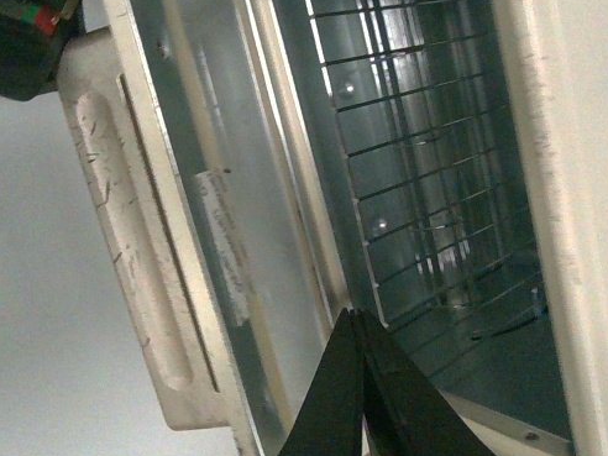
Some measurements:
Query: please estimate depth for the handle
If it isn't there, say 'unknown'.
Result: 0.16 m, roughly.
